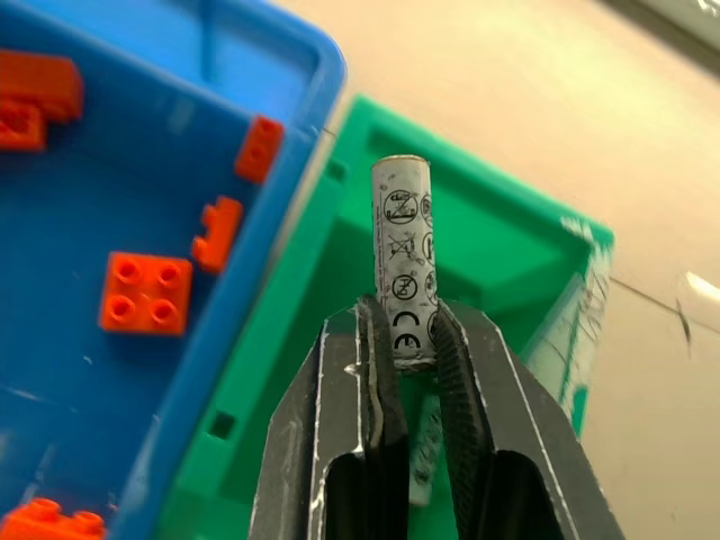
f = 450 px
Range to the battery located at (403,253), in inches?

3.9 in

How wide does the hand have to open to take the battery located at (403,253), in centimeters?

1.3 cm

